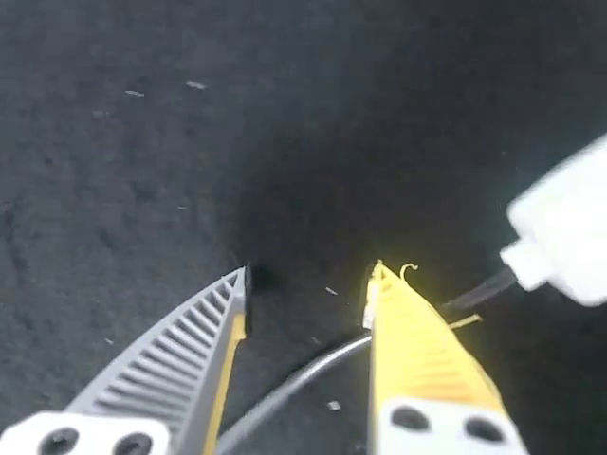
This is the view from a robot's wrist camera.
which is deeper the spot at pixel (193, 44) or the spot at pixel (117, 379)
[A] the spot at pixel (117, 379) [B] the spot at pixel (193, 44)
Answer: [B]
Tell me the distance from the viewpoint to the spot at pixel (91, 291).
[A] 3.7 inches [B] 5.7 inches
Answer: [B]
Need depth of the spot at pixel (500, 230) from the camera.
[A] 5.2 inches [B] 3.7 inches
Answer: [A]
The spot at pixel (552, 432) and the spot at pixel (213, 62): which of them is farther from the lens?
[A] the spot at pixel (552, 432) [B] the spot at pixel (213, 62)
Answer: [A]
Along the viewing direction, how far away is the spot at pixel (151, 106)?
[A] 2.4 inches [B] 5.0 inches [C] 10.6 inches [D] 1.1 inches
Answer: [B]
